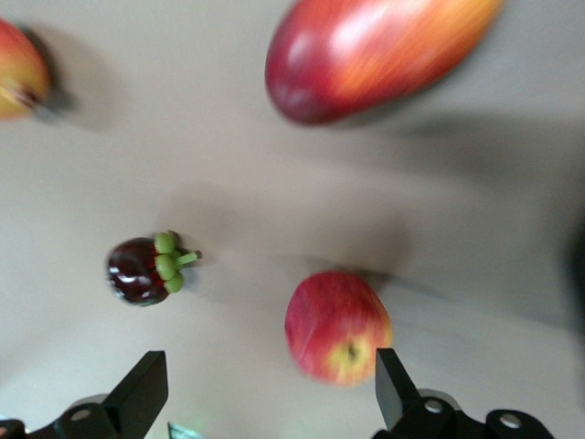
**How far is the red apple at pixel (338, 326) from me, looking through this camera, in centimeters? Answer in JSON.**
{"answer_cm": 21.5}

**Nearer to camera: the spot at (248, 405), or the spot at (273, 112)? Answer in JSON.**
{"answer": "spot at (273, 112)"}

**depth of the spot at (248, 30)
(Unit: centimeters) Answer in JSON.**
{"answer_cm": 22.1}

